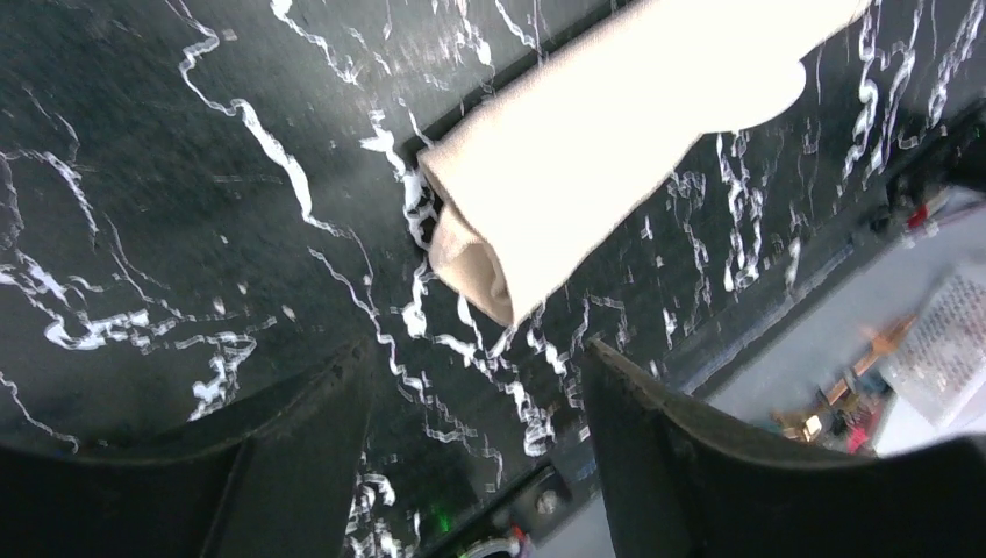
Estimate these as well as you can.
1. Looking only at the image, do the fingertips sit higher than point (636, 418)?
Yes.
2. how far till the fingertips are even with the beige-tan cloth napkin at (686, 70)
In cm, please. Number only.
14
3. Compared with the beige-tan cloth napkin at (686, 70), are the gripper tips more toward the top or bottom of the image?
Bottom.
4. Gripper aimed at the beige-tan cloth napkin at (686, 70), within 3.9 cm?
No.
